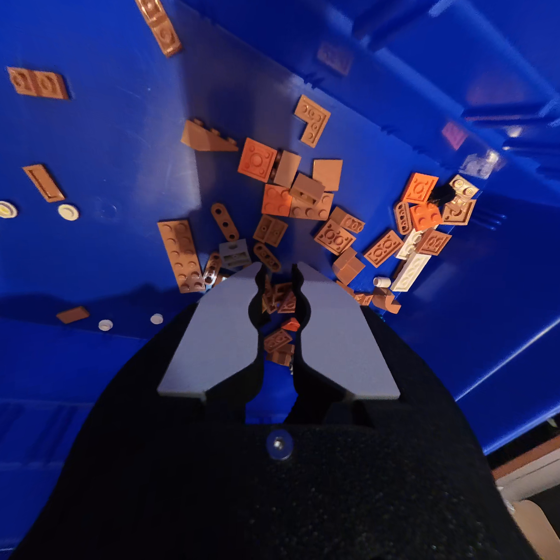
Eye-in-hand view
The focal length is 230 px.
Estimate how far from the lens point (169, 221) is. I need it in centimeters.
about 12.9 cm

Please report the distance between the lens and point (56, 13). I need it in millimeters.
about 85 mm

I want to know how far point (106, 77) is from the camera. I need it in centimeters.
about 9.6 cm

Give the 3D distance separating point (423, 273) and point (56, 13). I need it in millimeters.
about 231 mm

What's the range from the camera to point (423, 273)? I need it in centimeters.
about 18.0 cm

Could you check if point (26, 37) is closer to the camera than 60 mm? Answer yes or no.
no

